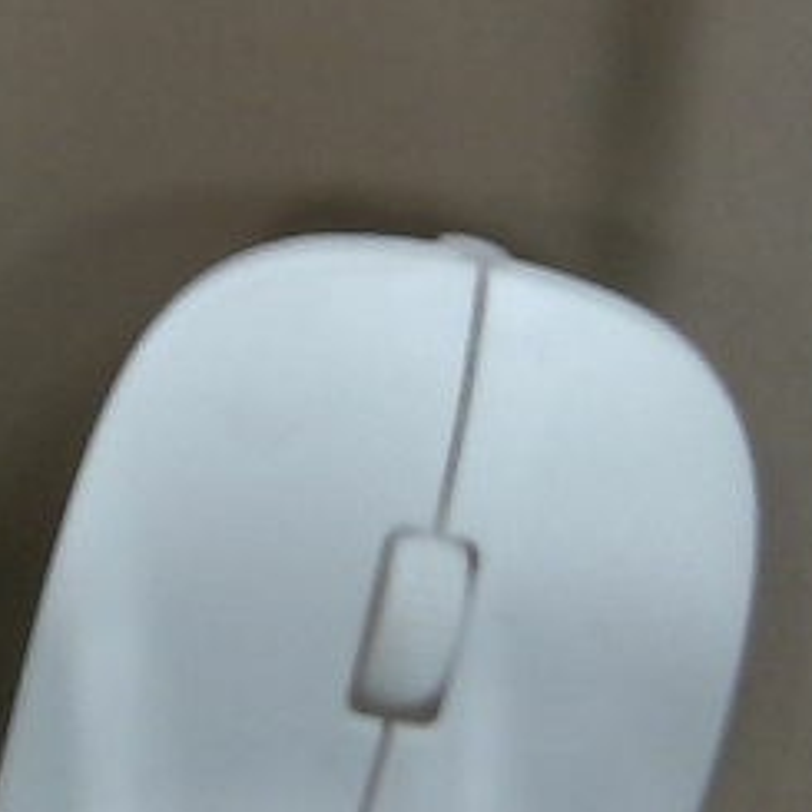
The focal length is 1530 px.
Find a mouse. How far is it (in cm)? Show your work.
Location: (376, 704)
Edge pixels: (35, 630), (705, 789)
Size in the image = sqrt((705 - 35)**2 + (789 - 630)**2) = 689 px
True size ~ 5.7 cm
Depth = focal length * true size / size in the image = 1530 * 5.7 / 689 = 12.7 cm
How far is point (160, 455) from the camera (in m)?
0.116
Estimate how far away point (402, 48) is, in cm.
12.3
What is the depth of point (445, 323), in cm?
11.7
